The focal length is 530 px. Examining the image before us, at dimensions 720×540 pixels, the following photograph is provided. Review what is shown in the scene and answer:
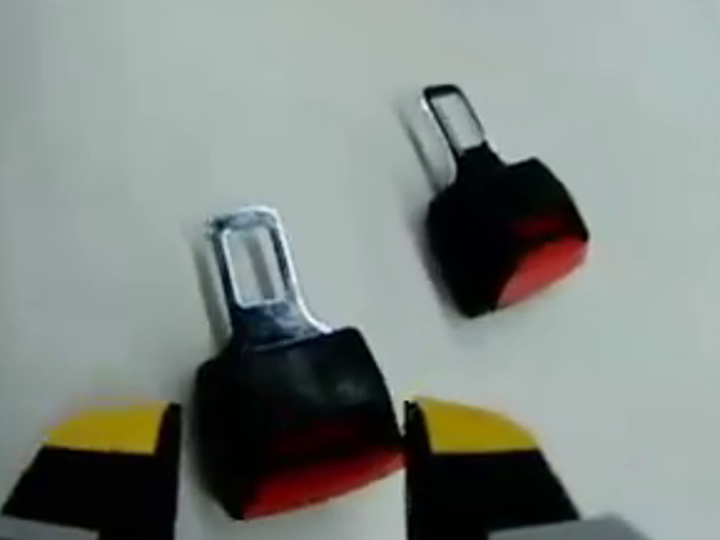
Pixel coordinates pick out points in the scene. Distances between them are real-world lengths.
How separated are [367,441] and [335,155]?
0.102 m

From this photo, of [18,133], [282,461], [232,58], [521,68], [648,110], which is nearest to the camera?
[282,461]

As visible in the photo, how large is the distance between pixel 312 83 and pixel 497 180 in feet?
0.259

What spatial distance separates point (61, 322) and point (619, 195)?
237 millimetres

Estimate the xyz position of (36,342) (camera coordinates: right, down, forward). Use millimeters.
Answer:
(-94, 25, 134)

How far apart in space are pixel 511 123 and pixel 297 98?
0.097m

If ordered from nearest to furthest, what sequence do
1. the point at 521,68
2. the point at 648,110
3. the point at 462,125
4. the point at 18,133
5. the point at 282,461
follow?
the point at 282,461 < the point at 18,133 < the point at 462,125 < the point at 521,68 < the point at 648,110

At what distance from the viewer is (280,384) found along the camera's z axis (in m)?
0.130

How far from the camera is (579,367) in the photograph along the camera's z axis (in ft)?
0.638

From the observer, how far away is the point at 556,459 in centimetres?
18.0

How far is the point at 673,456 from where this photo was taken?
20.0cm

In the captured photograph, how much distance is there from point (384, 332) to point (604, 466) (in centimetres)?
11.1

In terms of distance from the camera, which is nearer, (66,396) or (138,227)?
(66,396)

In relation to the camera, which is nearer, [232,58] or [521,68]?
[232,58]

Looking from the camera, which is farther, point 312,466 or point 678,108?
point 678,108

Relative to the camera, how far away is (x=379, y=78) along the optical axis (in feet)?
0.667

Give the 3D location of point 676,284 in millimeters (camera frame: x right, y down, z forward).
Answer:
(157, 14, 228)

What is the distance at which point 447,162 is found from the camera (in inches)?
7.93

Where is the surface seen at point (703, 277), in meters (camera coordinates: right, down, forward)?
(0.184, 0.013, 0.238)

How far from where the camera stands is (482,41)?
23.2 cm

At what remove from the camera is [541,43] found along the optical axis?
248 millimetres

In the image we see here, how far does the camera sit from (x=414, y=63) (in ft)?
0.697

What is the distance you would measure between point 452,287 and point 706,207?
0.189m
